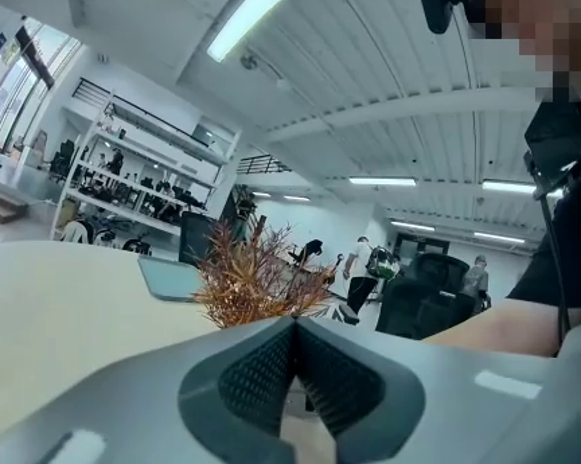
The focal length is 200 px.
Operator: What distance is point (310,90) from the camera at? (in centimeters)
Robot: Looks like 225.8 centimeters.
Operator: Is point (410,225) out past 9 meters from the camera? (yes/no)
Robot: no
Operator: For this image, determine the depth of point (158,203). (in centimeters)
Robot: I'd estimate 505.0 centimeters.
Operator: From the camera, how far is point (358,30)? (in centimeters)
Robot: About 123.5 centimeters from the camera.
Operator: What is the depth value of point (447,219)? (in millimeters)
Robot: 4352 millimeters from the camera.
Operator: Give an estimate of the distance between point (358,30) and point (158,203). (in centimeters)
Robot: My estimate is 583.3 centimeters.
